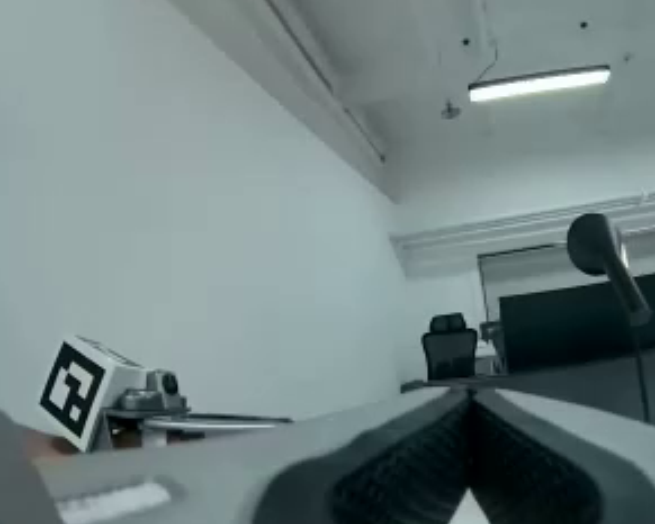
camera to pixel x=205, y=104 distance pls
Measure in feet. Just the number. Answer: 5
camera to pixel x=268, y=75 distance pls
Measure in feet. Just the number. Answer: 8
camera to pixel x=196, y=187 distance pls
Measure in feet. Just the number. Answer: 5
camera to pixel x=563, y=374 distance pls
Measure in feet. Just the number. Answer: 2
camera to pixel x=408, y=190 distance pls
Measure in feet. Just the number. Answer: 13
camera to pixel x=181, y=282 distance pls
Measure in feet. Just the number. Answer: 5
